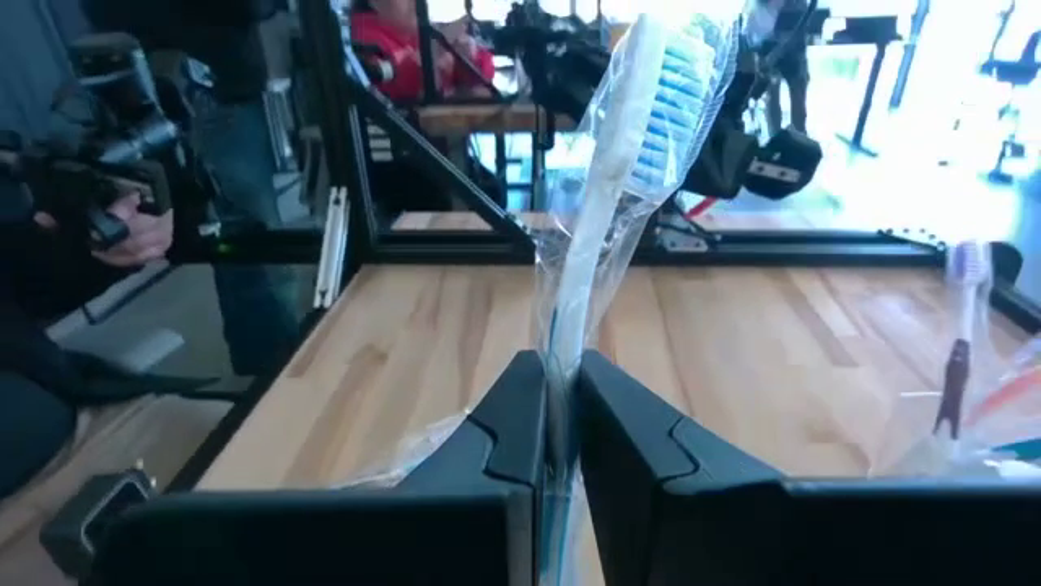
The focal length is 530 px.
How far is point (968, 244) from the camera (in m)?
0.32
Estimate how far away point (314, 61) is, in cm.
57.9
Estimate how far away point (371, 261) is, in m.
0.70
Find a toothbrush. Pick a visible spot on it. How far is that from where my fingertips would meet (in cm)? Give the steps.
Where the fingertips would meet: at (569, 378), depth ≈ 10.9 cm
Toothbrush: at (970, 254), depth ≈ 31.2 cm
Ahead = object depth − fingertip depth = 31.2 − 10.9 = 20.3 cm
Right of the fingertips ≈ 26.0 cm
Down from the fingertips ≈ -3.8 cm
Distance = √(ahead² + right² + down²) = √(20.3² + 26.0² + (-3.8)²) = 33.2 cm
